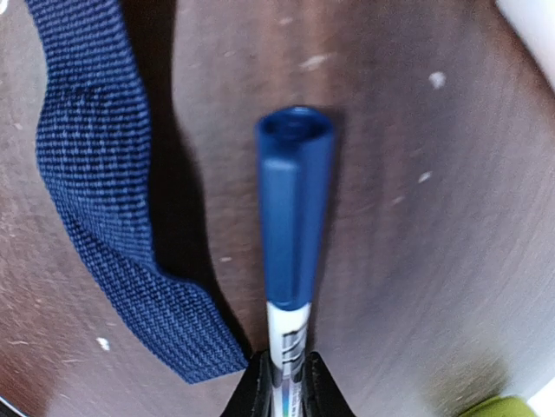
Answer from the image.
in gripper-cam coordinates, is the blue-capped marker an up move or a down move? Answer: up
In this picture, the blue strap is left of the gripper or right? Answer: left
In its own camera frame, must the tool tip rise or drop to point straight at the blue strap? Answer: up
